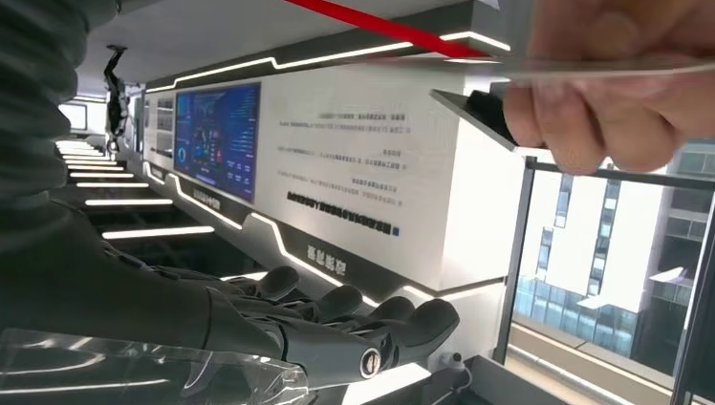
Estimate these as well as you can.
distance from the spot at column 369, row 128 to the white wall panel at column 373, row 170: 0.39 meters
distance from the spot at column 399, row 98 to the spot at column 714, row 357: 2.88 meters
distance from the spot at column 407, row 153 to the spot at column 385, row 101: 0.53 meters
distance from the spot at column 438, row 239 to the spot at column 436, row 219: 0.15 meters
